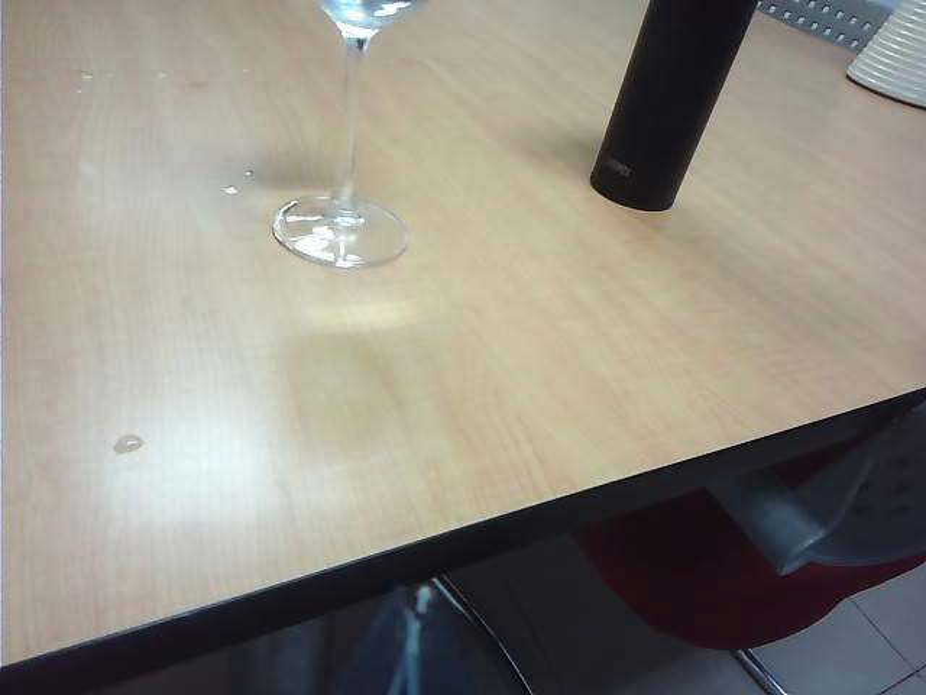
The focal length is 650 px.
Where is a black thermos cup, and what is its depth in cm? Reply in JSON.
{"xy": [689, 39], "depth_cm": 41.3}
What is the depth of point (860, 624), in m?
1.024
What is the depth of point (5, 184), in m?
0.333
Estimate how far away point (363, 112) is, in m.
0.505
